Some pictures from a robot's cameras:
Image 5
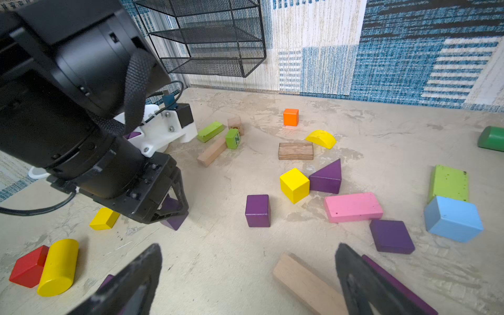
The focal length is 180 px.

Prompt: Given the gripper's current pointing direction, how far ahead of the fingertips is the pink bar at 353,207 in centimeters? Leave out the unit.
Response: 11.0

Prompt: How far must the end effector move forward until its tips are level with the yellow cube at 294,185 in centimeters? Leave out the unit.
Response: 13.8

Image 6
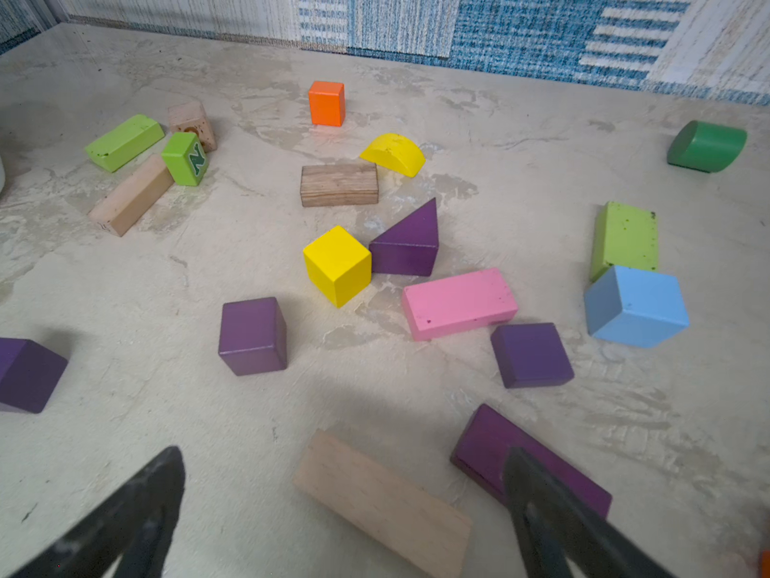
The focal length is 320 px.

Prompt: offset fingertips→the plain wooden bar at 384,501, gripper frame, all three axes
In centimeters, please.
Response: 1.6 right, 5.2 down, 2.4 forward

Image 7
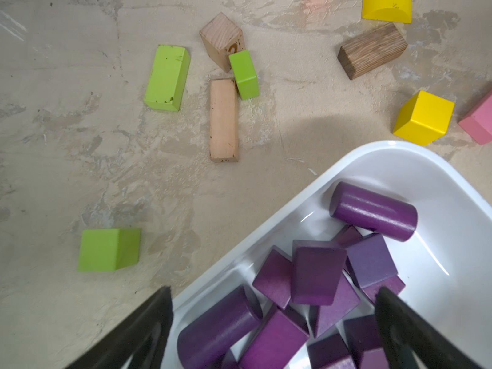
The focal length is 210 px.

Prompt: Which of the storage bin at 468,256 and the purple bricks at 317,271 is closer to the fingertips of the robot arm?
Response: purple bricks

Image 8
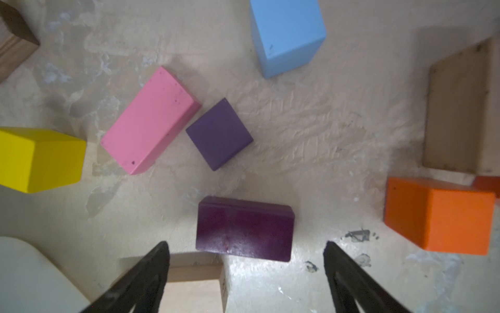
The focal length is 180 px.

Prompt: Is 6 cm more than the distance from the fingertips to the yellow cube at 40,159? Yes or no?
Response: no

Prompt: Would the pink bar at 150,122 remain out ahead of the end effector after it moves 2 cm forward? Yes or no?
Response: yes

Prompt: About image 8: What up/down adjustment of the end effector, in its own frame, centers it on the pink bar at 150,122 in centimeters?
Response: 5.6 up

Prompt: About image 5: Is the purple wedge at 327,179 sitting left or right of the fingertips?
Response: right

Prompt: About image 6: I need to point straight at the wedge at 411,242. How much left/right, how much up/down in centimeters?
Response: 3.8 right, 2.3 up

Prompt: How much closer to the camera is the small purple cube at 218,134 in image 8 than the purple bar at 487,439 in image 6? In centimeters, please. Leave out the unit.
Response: 4.5

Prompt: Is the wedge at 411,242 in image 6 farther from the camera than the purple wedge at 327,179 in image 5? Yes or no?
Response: no

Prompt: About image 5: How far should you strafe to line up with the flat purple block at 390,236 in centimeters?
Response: 15.2 right

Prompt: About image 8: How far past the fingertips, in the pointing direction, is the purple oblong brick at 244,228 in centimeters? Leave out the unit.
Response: 1.6

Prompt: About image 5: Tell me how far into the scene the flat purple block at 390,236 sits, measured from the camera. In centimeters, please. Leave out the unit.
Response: 19.1

